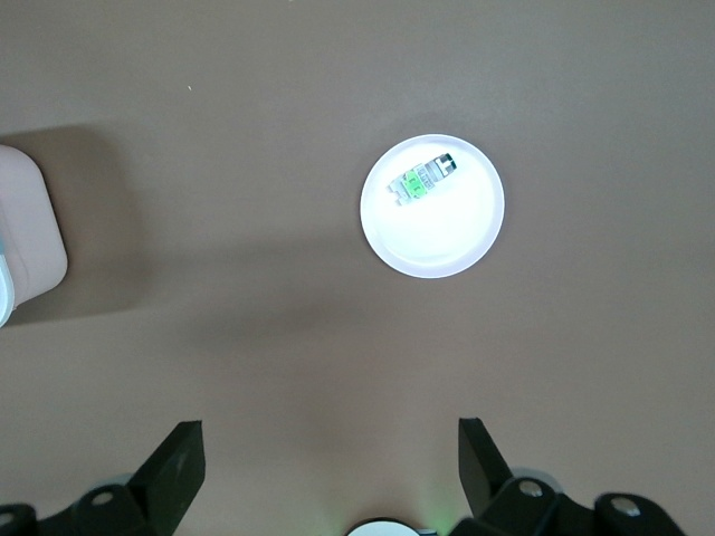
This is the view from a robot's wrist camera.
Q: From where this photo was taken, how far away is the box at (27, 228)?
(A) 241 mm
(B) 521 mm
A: B
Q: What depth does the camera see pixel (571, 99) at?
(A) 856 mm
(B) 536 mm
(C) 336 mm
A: B
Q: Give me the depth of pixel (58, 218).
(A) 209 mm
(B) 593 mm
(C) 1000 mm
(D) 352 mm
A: B
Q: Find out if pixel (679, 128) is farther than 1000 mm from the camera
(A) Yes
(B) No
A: B
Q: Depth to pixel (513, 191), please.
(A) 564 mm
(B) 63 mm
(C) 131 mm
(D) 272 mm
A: A
